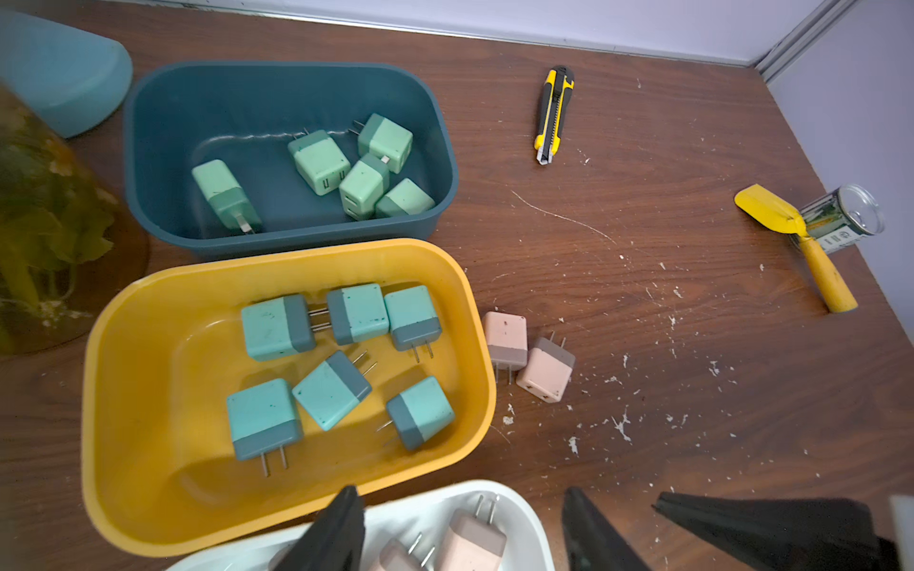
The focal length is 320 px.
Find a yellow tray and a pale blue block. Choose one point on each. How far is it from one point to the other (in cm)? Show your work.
Yellow tray: pixel (173, 496), depth ≈ 21.5 cm
Pale blue block: pixel (423, 397), depth ≈ 25.8 cm
Gap in the image plane ≈ 17.2 cm
Depth gap = 25.8 - 21.5 = 4.3 cm
Distance = √(gap in the image plane² + depth gap²) = √(17.2² + 4.3²) = 17.7 cm
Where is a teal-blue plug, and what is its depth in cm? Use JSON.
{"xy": [264, 423], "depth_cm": 23.1}
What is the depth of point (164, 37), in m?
0.353
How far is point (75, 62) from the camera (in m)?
0.299
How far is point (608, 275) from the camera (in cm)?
37.8
